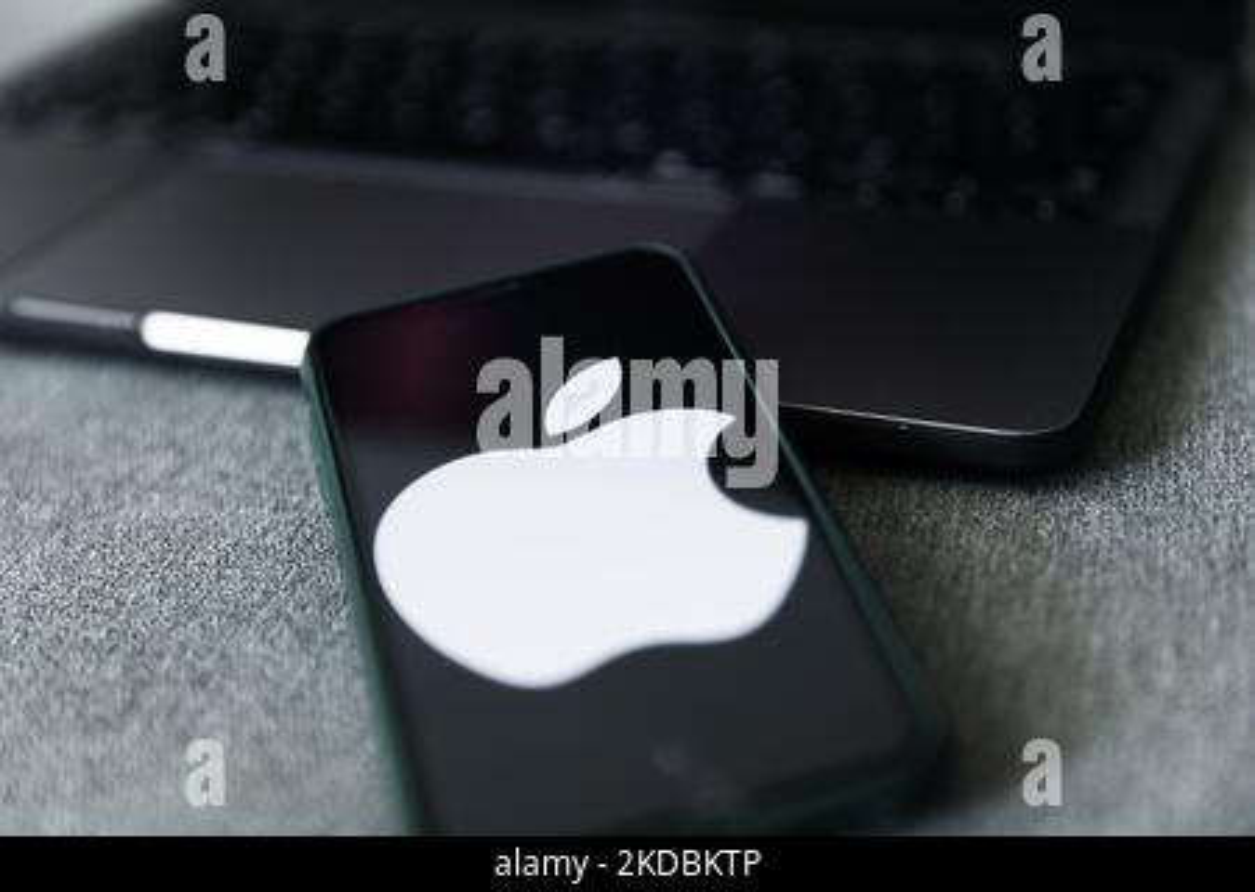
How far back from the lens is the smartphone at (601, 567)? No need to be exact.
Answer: 38 centimetres
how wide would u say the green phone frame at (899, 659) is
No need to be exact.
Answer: 9 centimetres
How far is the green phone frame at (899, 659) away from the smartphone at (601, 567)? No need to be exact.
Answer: 6 centimetres
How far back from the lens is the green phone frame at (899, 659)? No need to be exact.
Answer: 35 centimetres
